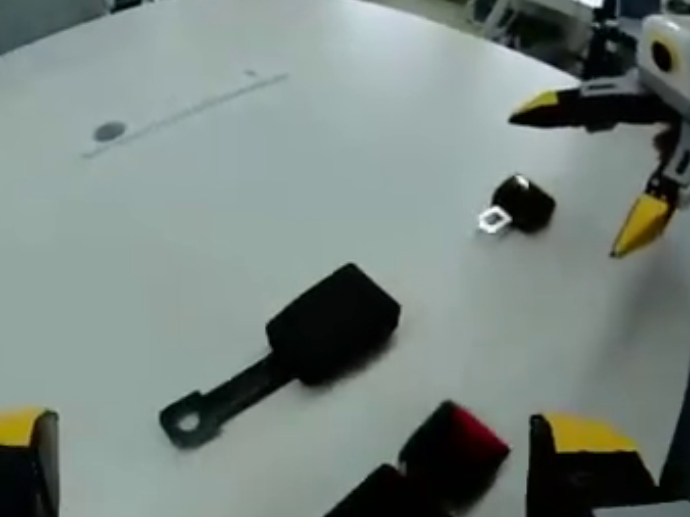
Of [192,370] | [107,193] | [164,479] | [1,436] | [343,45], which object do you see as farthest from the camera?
[343,45]

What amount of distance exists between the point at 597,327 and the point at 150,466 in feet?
1.06

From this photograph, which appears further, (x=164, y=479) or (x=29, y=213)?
(x=29, y=213)

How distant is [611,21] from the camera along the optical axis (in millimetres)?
659

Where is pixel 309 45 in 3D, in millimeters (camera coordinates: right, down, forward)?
(-50, -334, 622)

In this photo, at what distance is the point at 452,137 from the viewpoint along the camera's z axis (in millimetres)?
460

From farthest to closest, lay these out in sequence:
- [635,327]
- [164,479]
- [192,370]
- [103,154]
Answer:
[103,154], [635,327], [192,370], [164,479]

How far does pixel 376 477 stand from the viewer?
0.19 meters

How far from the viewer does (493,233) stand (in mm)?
359

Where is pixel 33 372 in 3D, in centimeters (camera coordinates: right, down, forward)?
(-20.3, 8.4, 22.7)

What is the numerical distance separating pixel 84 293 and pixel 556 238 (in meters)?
0.40

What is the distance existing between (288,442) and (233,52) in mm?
571

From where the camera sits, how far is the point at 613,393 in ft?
0.85

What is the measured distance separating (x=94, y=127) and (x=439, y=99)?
43.3cm

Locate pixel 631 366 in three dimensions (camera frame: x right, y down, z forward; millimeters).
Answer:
(223, 89, 274)

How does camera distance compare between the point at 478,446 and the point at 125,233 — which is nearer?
the point at 478,446

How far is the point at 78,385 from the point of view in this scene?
0.23 metres

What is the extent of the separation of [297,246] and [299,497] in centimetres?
18.7

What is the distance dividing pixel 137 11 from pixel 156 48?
1.012 ft

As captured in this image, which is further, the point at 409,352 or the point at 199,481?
the point at 409,352

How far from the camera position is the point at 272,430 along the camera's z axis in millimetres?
233

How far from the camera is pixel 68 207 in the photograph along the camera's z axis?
0.33m

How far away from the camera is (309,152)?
0.42 m
